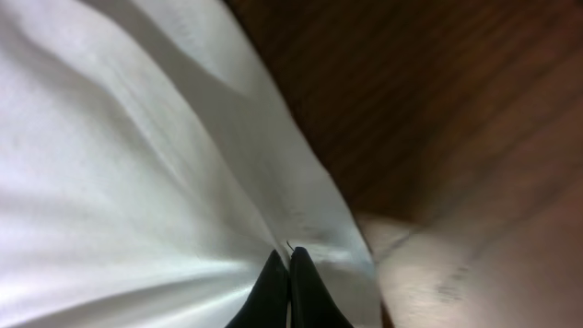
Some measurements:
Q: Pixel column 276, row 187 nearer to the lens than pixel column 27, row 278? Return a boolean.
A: True
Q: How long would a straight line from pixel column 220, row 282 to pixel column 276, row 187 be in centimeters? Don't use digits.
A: Five centimetres
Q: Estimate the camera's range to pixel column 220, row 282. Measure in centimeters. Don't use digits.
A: Twelve centimetres
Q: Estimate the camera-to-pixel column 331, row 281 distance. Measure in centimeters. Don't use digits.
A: Eleven centimetres
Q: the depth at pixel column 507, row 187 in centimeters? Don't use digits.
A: Nine centimetres
